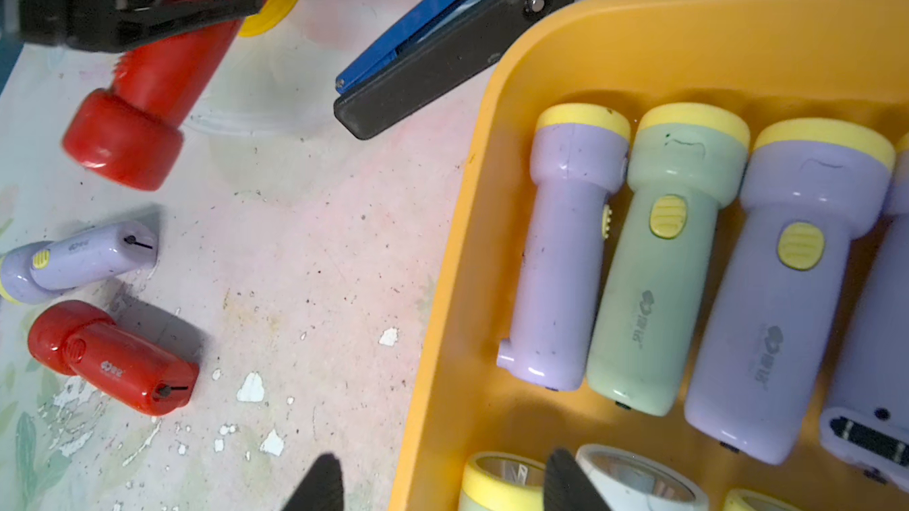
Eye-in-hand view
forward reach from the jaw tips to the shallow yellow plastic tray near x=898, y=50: 12 cm
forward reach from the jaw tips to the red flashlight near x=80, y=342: 17 cm
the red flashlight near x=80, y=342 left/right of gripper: Left
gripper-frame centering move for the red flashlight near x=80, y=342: 24 cm left, 12 cm down
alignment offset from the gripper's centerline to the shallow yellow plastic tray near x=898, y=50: 17 cm right, 6 cm up
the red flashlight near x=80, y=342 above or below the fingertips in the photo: Above
